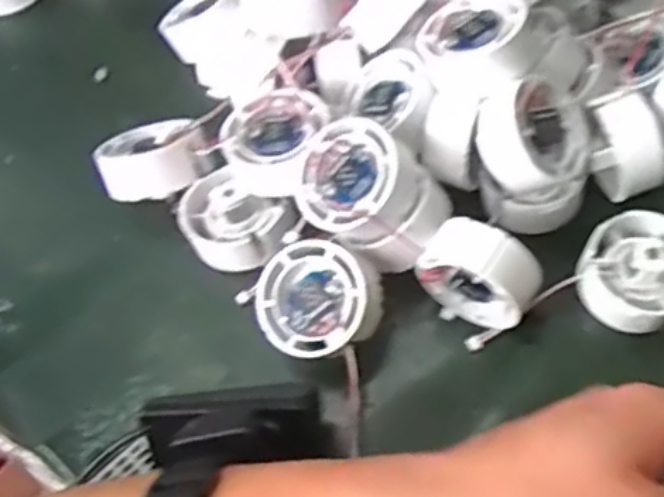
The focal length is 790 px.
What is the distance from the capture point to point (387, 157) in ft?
1.194

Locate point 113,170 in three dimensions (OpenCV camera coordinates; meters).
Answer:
(-0.110, -0.040, 0.440)

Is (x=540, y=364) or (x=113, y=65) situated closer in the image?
(x=540, y=364)

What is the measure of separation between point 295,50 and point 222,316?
14.8 cm

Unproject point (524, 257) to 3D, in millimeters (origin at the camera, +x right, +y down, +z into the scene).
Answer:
(89, 4, 353)

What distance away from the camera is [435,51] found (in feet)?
1.251

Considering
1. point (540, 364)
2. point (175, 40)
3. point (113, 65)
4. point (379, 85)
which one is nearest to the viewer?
point (540, 364)

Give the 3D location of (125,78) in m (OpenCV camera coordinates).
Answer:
(-0.140, -0.118, 0.591)

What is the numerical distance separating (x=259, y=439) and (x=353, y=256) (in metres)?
0.098

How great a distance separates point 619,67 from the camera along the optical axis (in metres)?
0.444

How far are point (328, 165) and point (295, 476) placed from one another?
15.9 centimetres

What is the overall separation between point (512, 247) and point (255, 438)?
137mm

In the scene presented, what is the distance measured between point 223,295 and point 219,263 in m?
0.017

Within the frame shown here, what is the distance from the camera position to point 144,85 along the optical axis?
598mm

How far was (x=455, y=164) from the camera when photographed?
392mm

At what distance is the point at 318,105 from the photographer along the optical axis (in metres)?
0.413

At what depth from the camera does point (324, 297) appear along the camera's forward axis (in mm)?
376

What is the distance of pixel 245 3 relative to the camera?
17.25 inches

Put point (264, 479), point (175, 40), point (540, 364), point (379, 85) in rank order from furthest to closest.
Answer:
point (175, 40)
point (379, 85)
point (540, 364)
point (264, 479)

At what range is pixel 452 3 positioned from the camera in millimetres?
395

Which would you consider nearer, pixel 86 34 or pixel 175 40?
pixel 175 40

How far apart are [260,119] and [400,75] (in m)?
0.076

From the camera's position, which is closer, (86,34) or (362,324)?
(362,324)
